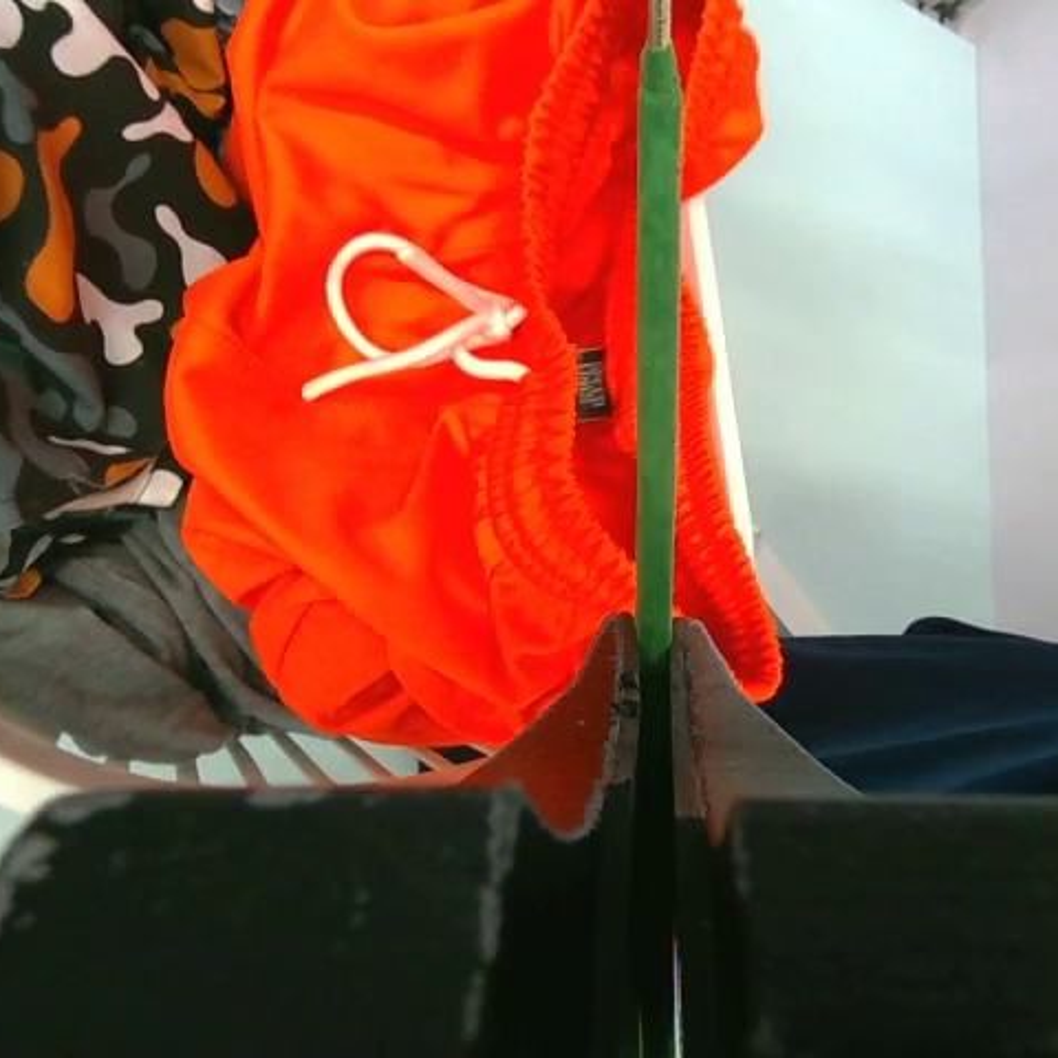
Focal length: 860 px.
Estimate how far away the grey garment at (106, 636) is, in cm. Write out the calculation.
Actual size ≈ 7.5 cm
Opposite edges: (72, 553), (157, 761)
Size in the image = √((157 - 72)² + (761 - 553)²) = 225 px
Distance = focal length × actual size / size in the image = 860 × 7.5 / 225 = 28.7 cm
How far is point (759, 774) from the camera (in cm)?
8.1
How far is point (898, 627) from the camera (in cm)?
65.8
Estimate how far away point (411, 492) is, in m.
0.296
